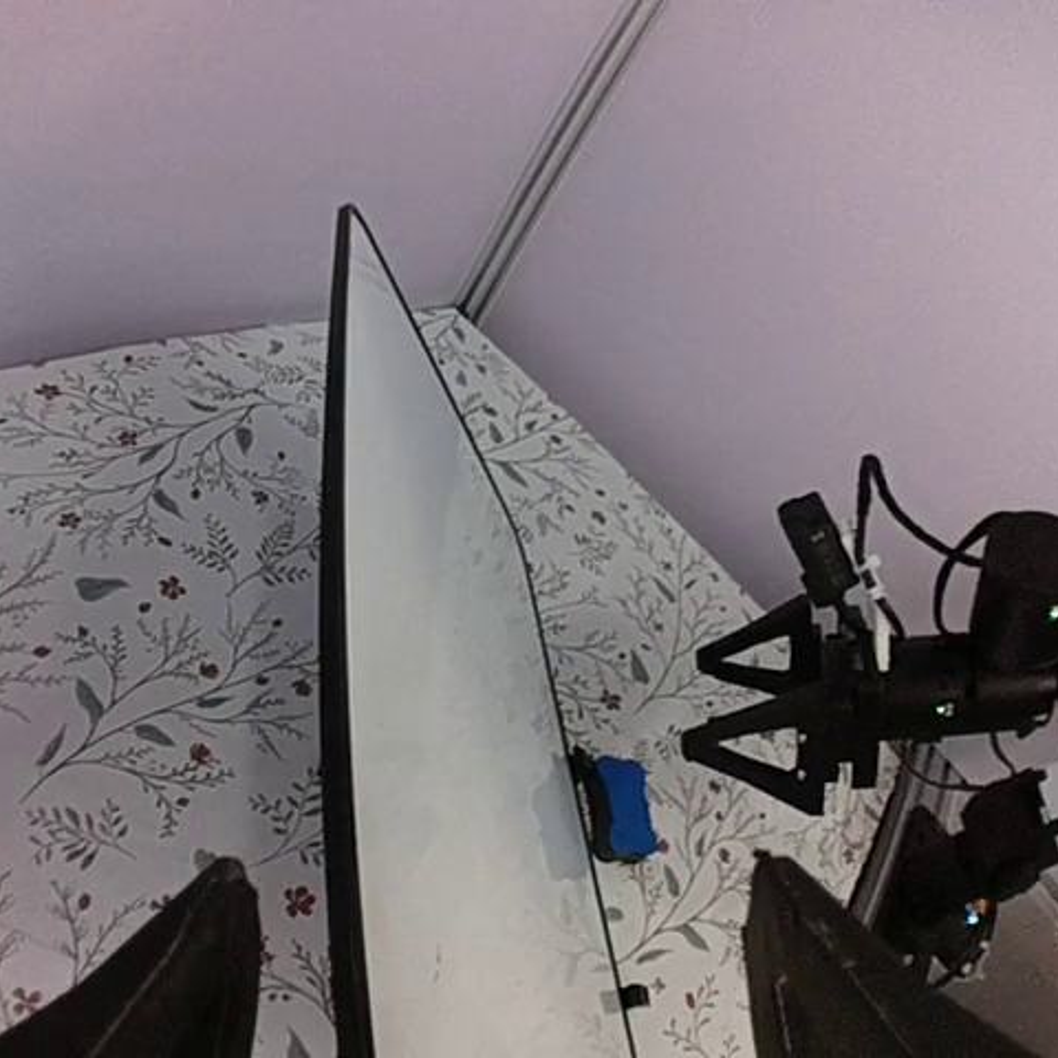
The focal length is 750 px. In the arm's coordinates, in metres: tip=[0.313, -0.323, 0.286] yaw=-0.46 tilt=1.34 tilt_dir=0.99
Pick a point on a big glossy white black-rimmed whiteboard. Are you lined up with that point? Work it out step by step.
Big glossy white black-rimmed whiteboard: at (470, 942)
Spot straight below the gripper: (375, 976)
Gap right in the picture ≈ 0.041 m
Gap up in the picture ≈ 0.027 m
Picture right, in the arm's axes = (cos(yaw), sin(yaw)) = (cos(-0.46), sin(-0.46)) = (0.896, -0.444)
Picture up, in the arm's axes = (-sin(yaw), cos(yaw)) = (0.444, 0.896)
Move = gap right × picture right + gap up × picture up = 0.041 × (0.896, -0.444) + 0.027 × (0.444, 0.896) = (0.049, 0.006) m
Goal = tip + move = (0.313, -0.323) + (0.049, 0.006) = (0.362, -0.317) m
Distance to move = √(0.049² + 0.006²) = 0.049 m
Lined up (within 0.02 m)? 0.049 ≥ 0.02, so no
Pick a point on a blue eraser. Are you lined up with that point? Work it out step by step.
Blue eraser: at (627, 781)
Spot straight below the gripper: (375, 976)
Gap right in the picture ≈ 0.223 m
Gap up in the picture ≈ 0.205 m
Picture right, in the arm's axes = (cos(yaw), sin(yaw)) = (cos(-0.46), sin(-0.46)) = (0.896, -0.444)
Picture up, in the arm's axes = (-sin(yaw), cos(yaw)) = (0.444, 0.896)
Move = gap right × picture right + gap up × picture up = 0.223 × (0.896, -0.444) + 0.205 × (0.444, 0.896) = (0.291, 0.085) m
Goal = tip + move = (0.313, -0.323) + (0.291, 0.085) = (0.604, -0.238) m
Distance to move = √(0.291² + 0.085²) = 0.303 m
Lined up (within 0.02 m)? 0.303 ≥ 0.02, so no
